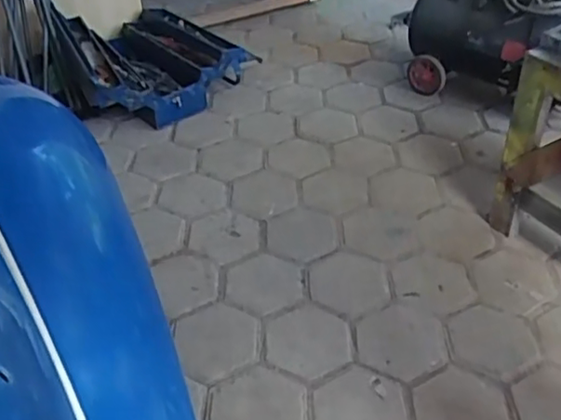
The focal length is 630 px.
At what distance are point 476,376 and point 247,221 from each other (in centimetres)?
70.7

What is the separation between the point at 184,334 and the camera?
1.396m

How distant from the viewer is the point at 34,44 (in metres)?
2.384

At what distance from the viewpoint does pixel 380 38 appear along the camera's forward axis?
252.4 centimetres

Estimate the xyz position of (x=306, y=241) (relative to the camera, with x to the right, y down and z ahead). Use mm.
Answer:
(67, 79, 1591)

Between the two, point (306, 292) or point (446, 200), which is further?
point (446, 200)

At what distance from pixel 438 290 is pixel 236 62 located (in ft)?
3.690

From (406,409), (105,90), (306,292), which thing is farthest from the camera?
(105,90)

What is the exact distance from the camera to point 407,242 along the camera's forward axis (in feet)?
5.219

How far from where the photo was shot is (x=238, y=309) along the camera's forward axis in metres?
1.454

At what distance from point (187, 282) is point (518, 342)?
767 mm

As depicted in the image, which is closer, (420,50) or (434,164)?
(434,164)

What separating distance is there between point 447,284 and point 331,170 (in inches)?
19.15

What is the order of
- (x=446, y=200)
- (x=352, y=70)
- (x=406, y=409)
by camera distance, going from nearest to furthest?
(x=406, y=409)
(x=446, y=200)
(x=352, y=70)

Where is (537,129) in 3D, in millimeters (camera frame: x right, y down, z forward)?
(585, -183, 1398)

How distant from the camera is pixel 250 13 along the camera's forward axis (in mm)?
2691

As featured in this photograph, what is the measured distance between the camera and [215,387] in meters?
1.295

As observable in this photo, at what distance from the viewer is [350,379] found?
129.2cm

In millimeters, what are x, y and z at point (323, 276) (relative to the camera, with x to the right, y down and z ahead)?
(104, 160, 1509)

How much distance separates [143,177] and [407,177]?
78.8cm

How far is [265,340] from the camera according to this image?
1382 millimetres

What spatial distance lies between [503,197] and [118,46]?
5.178ft

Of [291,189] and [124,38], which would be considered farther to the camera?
[124,38]
